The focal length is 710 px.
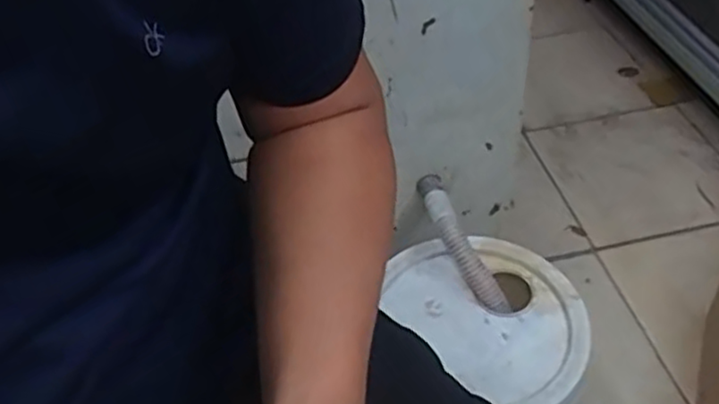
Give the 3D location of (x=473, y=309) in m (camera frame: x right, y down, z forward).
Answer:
(0.153, 0.145, 0.958)

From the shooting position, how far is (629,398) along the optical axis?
1232mm

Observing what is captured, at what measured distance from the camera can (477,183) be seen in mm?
1062

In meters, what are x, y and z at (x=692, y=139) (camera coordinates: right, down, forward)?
(0.792, -0.148, 1.696)

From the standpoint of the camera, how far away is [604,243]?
146.4 cm

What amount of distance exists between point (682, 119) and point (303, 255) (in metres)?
1.624

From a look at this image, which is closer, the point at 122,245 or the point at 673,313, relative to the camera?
the point at 122,245

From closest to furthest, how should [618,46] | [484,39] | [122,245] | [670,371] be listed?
[122,245] → [484,39] → [670,371] → [618,46]

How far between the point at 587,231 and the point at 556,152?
24.5cm

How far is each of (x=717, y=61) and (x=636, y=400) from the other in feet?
2.928

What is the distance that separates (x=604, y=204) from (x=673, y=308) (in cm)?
31.1

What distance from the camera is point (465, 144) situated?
1.017 m

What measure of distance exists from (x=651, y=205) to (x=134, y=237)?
1.407 metres

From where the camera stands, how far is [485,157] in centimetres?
103.4

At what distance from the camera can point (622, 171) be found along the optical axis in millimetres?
1584

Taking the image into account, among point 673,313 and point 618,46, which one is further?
point 618,46

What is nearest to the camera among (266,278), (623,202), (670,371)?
(266,278)

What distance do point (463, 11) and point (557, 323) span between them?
16.50 inches

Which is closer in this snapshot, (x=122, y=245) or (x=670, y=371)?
(x=122, y=245)

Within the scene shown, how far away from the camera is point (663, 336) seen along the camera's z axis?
1286 millimetres

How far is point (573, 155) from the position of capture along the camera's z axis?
5.354 feet

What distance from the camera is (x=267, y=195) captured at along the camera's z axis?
1.328 feet

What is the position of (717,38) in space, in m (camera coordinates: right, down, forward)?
(0.856, -0.390, 1.706)
